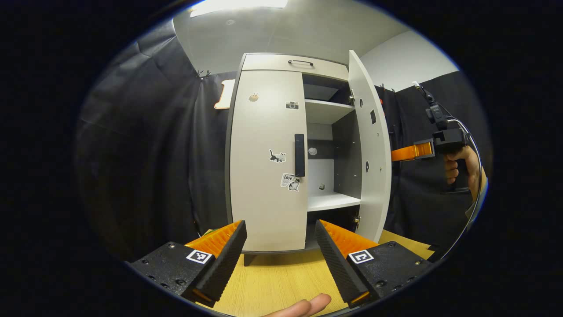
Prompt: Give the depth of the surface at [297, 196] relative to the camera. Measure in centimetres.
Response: The depth is 43.1 centimetres.

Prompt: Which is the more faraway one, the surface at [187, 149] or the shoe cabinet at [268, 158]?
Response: Farther: the surface at [187, 149]

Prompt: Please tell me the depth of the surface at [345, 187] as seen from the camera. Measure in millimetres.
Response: 622 millimetres or so.

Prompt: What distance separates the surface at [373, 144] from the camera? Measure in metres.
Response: The camera is 0.391 metres from the surface at [373, 144].

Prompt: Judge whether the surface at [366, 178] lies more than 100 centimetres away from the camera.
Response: no

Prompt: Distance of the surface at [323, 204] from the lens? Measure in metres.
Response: Roughly 0.488 metres from the viewpoint.

